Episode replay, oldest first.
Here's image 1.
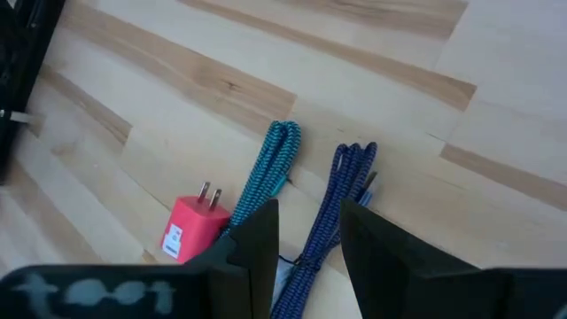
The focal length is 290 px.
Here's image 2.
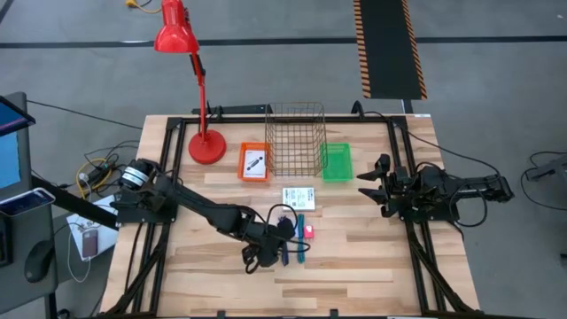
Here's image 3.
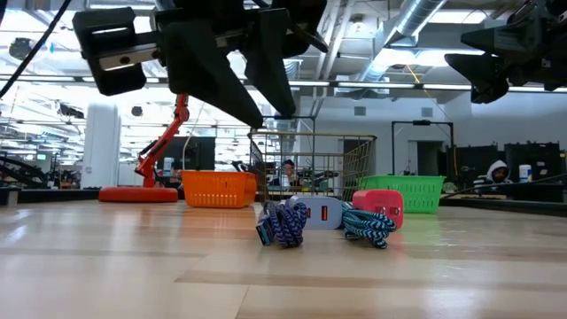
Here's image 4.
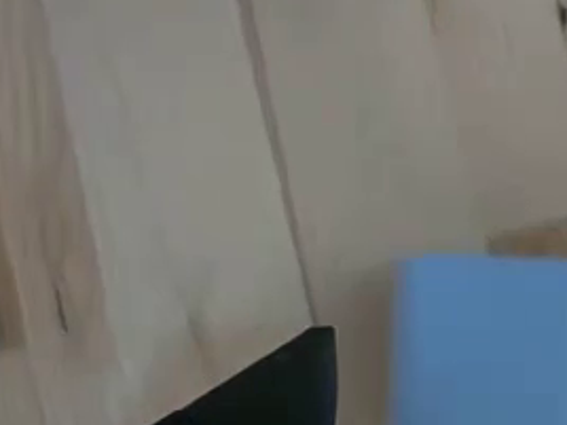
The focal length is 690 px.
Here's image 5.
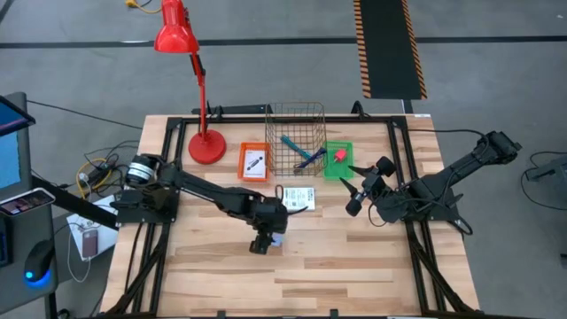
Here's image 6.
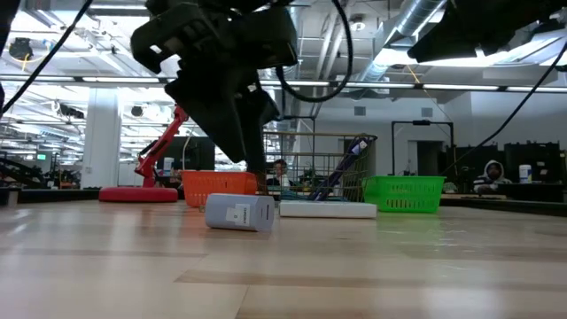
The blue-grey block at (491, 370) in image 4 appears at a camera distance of 13 centimetres.
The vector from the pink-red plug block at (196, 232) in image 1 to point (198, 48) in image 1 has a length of 17 centimetres.
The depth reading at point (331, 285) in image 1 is 19 centimetres.
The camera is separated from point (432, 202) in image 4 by 16 centimetres.
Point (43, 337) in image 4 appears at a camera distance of 17 centimetres.
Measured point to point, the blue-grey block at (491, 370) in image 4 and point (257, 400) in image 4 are 7 centimetres apart.
